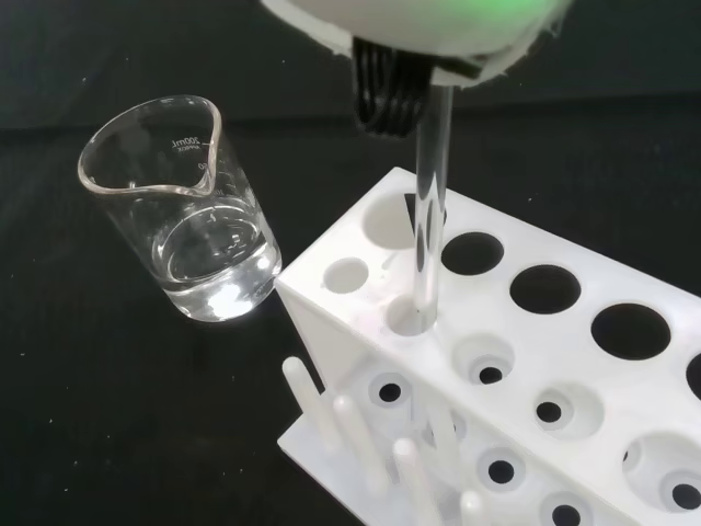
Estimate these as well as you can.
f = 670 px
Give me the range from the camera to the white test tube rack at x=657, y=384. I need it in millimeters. In camera coordinates, the white test tube rack at x=657, y=384 has a depth of 183 millimeters.
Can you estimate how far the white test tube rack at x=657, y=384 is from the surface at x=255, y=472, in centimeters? As the crow flies, the surface at x=255, y=472 to the white test tube rack at x=657, y=384 is 17.7 centimeters.
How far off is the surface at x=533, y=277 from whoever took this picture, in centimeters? Seen from the camera, the surface at x=533, y=277 lies at a depth of 21.9 centimeters.
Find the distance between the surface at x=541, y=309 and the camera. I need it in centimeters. From the viewpoint of this photo, the surface at x=541, y=309 is 21.1 centimeters away.
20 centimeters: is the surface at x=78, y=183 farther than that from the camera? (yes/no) Yes
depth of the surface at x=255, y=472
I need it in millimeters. The surface at x=255, y=472 is at a depth of 293 millimeters.
